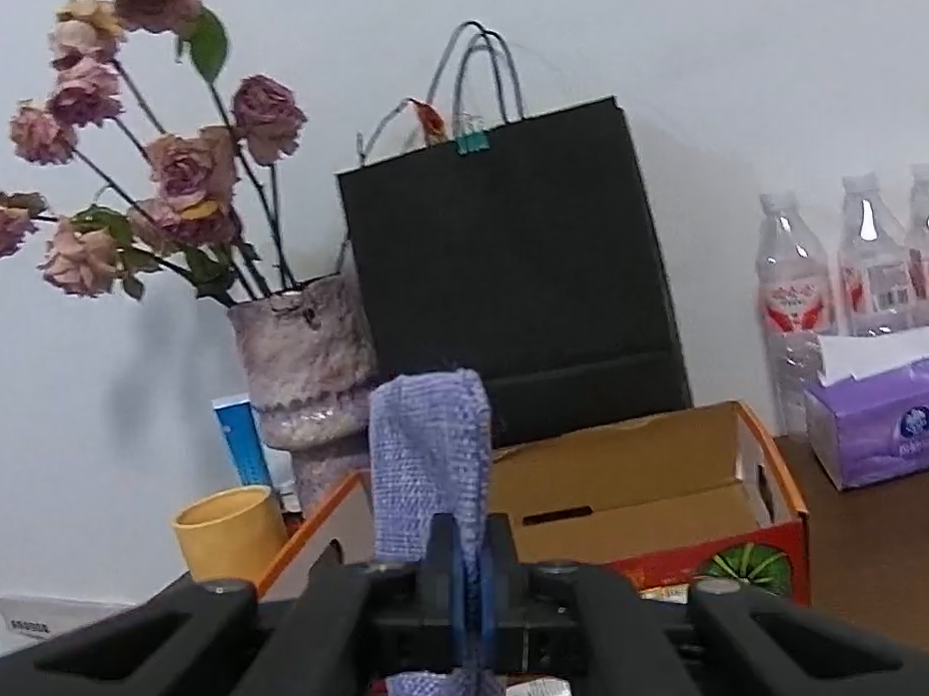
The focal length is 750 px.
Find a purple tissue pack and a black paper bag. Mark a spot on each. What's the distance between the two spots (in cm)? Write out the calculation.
Purple tissue pack: pixel (918, 416), depth ≈ 47.0 cm
Black paper bag: pixel (507, 259), depth ≈ 58.7 cm
Offset in the image plane ≈ 32.1 cm
Depth offset = 58.7 - 47.0 = 11.7 cm
Straight-line distance = √(offset in the image plane² + depth offset²) = √(32.1² + 11.7²) = 34.2 cm
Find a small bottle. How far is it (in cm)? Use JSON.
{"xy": [874, 263], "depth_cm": 55.6}
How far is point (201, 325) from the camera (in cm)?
84.4
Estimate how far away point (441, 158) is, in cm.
58.8
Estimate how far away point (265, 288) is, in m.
0.666
